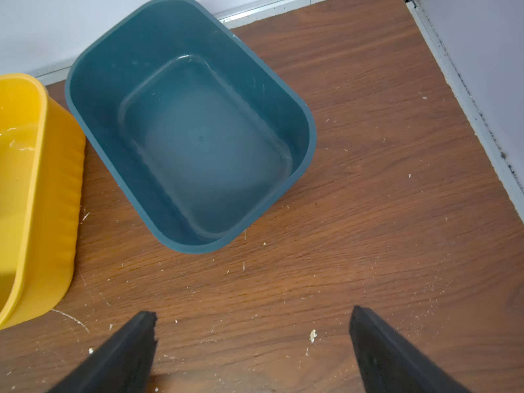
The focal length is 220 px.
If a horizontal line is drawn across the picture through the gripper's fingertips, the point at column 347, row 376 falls below it.
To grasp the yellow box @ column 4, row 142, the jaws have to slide left.
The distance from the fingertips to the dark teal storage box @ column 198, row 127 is 0.22 m.
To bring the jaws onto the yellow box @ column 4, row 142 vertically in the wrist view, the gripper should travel 0.02 m up.
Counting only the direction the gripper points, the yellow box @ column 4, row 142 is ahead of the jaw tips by 0.22 m.
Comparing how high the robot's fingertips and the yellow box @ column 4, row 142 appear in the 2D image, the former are lower.
